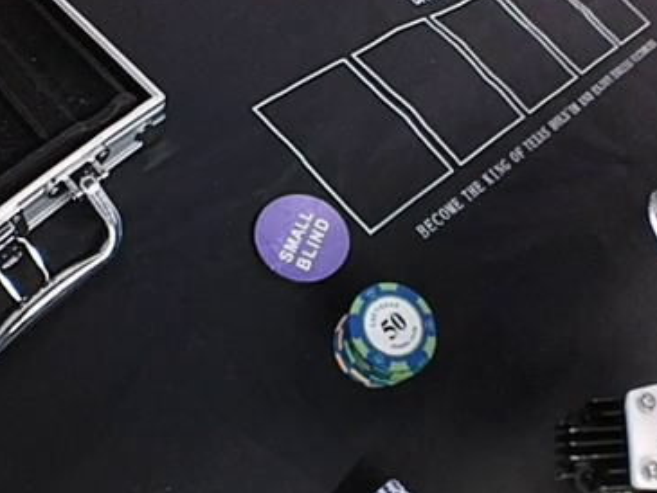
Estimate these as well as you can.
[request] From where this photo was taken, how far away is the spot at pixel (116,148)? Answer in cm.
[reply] The spot at pixel (116,148) sits about 28.1 centimeters away.
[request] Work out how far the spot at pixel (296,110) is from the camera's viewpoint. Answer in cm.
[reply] 33.5 centimeters, roughly.
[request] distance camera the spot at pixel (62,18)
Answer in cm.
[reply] I'd estimate 29.4 centimeters.
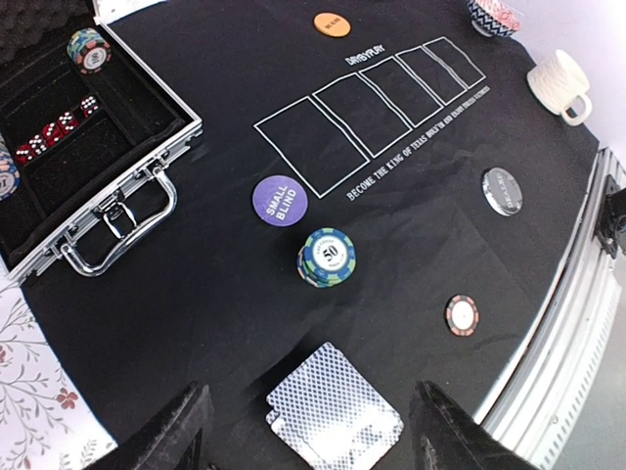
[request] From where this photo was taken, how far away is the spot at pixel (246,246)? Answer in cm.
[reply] The spot at pixel (246,246) sits about 26.4 centimeters away.
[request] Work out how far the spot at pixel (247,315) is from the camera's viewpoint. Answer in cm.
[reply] 24.6 centimeters, roughly.
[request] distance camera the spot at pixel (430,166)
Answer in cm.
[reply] I'd estimate 33.9 centimeters.
